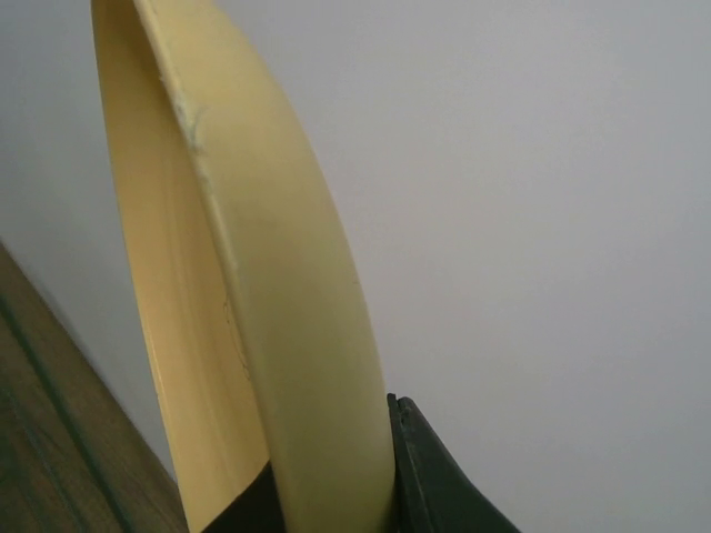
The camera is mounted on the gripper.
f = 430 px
nearer the camera? point x=531, y=510 or point x=549, y=67
Answer: point x=549, y=67
Which is the far one, point x=267, y=114 or point x=366, y=231?
Answer: point x=366, y=231
Point x=643, y=241 — depth (cm)? No need to be exact.
Answer: 30
For this image, determine the depth of point x=514, y=60. Answer in cm. No need to be exact.
Answer: 31
what is distance of point x=450, y=118 to the camera
Answer in cm. No need to be exact.
Answer: 33
I'd like to know the distance between point x=549, y=67 and point x=267, y=114. Answer in cm. No need to be exact.
Answer: 30
distance point x=514, y=60 and point x=450, y=118
Answer in cm. No need to be exact.
Answer: 6
